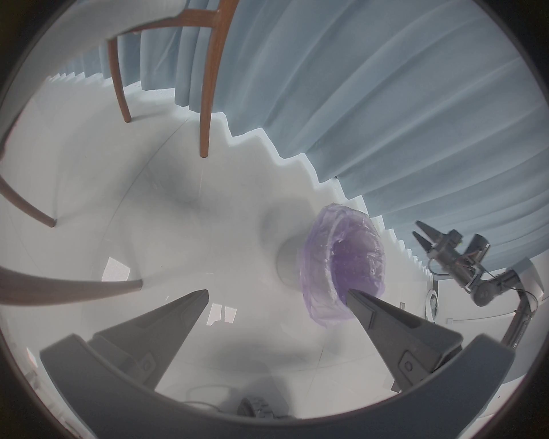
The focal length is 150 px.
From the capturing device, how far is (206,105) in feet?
0.856

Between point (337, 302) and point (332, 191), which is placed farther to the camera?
point (332, 191)

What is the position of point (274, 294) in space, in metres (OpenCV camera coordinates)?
(0.000, 0.226, 0.422)

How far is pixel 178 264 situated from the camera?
13.08 inches

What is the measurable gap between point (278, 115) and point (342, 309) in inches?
23.35

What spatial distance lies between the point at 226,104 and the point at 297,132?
28.4cm

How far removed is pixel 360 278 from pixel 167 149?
67.7 centimetres

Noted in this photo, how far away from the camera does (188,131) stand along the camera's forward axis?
42.7cm

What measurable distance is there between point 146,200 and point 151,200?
0.056 ft

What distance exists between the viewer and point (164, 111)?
0.396m

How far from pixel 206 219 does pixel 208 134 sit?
0.785 feet

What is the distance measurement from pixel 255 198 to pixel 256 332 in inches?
16.38

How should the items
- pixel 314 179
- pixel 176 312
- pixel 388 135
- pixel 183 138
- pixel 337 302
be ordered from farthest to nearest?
1. pixel 314 179
2. pixel 183 138
3. pixel 388 135
4. pixel 337 302
5. pixel 176 312

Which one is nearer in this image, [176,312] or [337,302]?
[176,312]

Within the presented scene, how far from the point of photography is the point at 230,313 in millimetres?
353

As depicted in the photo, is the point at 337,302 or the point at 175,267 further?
the point at 175,267

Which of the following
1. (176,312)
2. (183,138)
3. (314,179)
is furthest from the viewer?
(314,179)

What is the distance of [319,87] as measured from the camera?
12.21 inches

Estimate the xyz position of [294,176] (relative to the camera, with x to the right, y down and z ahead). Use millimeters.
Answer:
(82, -175, 579)

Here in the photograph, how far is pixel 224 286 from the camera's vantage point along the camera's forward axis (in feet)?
1.208

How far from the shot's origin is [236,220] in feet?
1.420

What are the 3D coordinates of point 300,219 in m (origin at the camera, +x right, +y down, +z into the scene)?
(0.096, -0.004, 0.540)

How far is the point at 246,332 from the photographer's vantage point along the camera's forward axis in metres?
0.353
